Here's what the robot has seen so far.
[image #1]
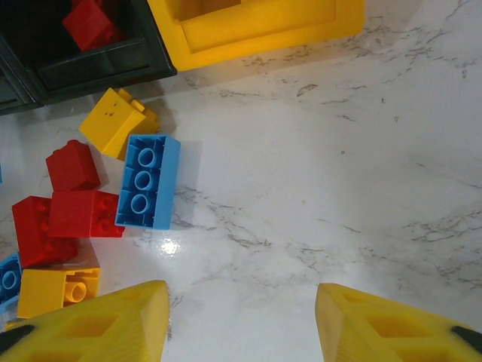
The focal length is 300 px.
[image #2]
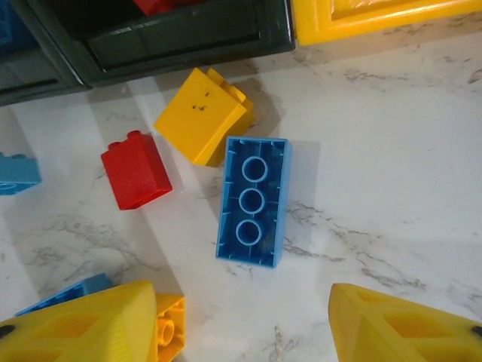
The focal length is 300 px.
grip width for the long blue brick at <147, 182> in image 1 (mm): 37
